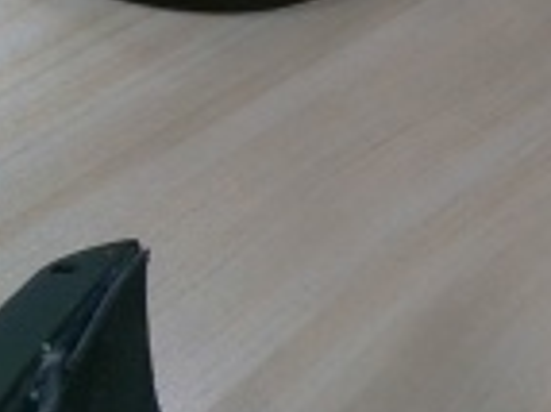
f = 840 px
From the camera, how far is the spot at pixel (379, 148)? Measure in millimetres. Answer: About 168 mm from the camera.
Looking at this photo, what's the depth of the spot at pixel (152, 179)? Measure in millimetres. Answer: The camera is 155 mm from the spot at pixel (152, 179).
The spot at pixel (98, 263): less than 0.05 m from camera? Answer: Nope
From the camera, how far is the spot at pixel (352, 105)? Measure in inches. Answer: 6.9 in or so.
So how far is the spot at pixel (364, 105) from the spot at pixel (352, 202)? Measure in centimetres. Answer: Just about 2.6 cm.
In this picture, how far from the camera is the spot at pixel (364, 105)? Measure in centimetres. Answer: Approximately 17.5 cm.
